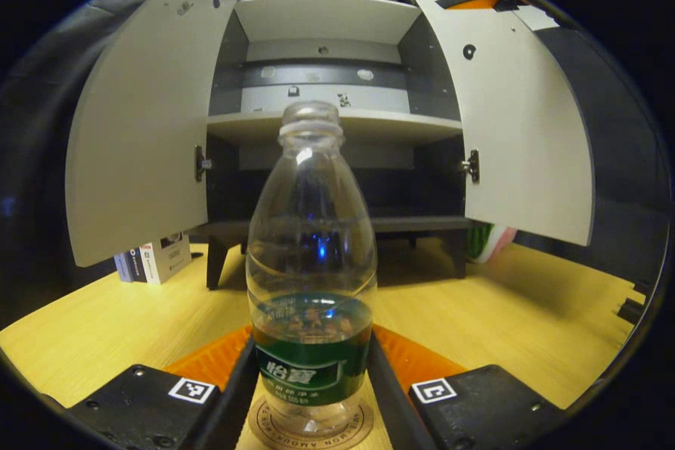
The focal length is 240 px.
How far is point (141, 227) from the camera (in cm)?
20.8
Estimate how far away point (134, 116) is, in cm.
17.3
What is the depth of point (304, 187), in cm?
10.1
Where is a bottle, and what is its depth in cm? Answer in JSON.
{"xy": [312, 260], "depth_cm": 9.9}
